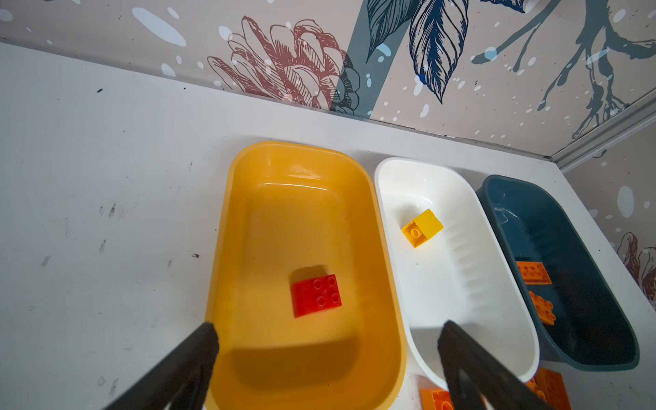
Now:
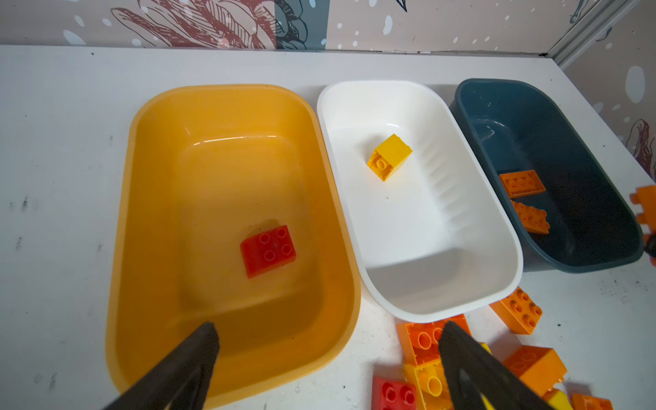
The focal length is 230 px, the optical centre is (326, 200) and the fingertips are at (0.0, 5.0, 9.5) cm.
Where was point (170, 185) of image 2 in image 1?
[239, 216]
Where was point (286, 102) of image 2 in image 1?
[348, 167]
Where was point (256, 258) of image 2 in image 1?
[306, 301]
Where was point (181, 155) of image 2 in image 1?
[250, 191]
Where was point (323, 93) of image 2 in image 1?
[380, 166]
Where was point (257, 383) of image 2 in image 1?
out of view
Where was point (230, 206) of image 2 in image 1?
[285, 246]
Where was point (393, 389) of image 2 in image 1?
out of view
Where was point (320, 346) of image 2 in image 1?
[364, 400]
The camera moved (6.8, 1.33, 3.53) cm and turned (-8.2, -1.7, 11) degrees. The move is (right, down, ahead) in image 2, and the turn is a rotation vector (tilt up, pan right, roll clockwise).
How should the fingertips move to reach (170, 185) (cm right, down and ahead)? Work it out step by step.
In image 1: (239, 216)
Lens distortion: small
Corrected for the turn = (239, 216) rotated by (8.2, 1.7, -11) degrees = (249, 199)
Disparity in x = 249 - 170 = 79 px
Pixels from centre = 249 - 326 = -77 px
Depth = (focal length * move right - pixels from centre * move ahead) / disparity = (230 * 6.8 - (-77) * 3.53) / 79 = (1564 - (-271.81)) / 79 = 1835.81 / 79 = 23.2 cm
Right of the camera = (x - centre x) * depth / focal length = (170 - 326) * 23.2 / 230 = -15.7 cm
Down from the camera = (y - centre y) * depth / focal length = (185 - 200) * 23.2 / 230 = -1.5 cm
Offset = (right, down, depth) - fingertips = (-15.7, -1.5, 23.2) - (0.0, 5.0, 9.5) = (-15.7, -6.5, 13.7) cm
Between the fingers? no
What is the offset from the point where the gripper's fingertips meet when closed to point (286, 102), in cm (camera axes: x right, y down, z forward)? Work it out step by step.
In image 1: (348, 167)
Lens distortion: small
Corrected for the turn = (348, 167) rotated by (8.2, 1.7, -11) degrees = (346, 128)
Disparity in x = 346 - 286 = 60 px
Pixels from centre = 346 - 326 = 20 px
Depth = (focal length * move right - pixels from centre * move ahead) / disparity = (230 * 6.8 - 20 * 3.53) / 60 = (1564 - 70.6) / 60 = 1493.4 / 60 = 24.9 cm
Right of the camera ≈ -4.3 cm
Down from the camera ≈ -9.9 cm
Offset = (right, down, depth) - fingertips = (-4.3, -9.9, 24.9) - (0.0, 5.0, 9.5) = (-4.3, -14.9, 15.4) cm
Between the fingers? no
